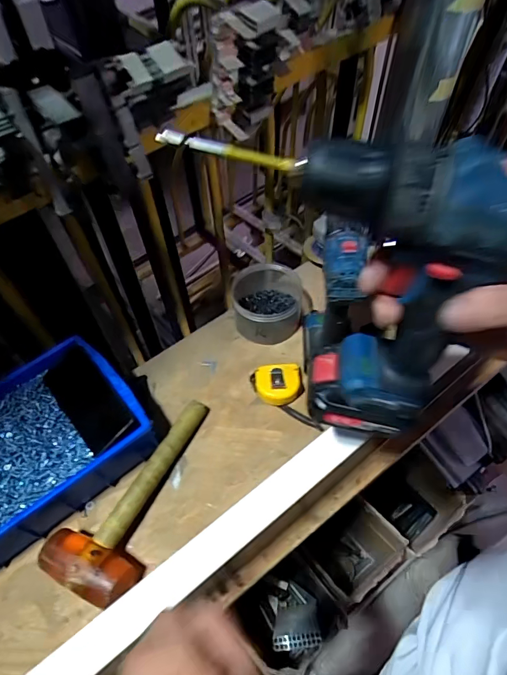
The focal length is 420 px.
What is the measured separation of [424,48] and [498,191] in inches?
26.11

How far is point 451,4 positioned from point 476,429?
0.832 meters

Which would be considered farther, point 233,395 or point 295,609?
point 295,609

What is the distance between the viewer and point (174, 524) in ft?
1.718

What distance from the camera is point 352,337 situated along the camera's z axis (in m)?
0.350

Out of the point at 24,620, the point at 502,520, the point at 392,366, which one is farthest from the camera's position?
the point at 502,520

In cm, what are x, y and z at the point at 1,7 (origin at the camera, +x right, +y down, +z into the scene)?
(-32.2, -41.3, 58.5)

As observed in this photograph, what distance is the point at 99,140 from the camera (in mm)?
594

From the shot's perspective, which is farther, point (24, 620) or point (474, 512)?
point (474, 512)

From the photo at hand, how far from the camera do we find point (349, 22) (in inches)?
30.66

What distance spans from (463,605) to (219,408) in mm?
394

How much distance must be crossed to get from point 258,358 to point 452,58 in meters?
0.562

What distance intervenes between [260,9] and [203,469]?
627 mm

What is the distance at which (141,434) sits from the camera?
523mm

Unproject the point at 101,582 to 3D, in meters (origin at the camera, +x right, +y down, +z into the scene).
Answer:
(-0.173, 0.282, 0.438)

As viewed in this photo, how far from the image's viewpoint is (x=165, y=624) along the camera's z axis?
292mm

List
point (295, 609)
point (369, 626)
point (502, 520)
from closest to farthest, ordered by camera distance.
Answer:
point (295, 609), point (369, 626), point (502, 520)

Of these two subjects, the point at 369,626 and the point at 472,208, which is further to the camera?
the point at 369,626

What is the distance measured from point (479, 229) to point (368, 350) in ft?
0.448

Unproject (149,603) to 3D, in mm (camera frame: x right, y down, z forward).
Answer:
(-95, 247, 352)

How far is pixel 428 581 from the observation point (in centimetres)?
118.5

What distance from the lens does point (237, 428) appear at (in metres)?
0.609

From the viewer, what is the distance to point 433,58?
0.735 meters
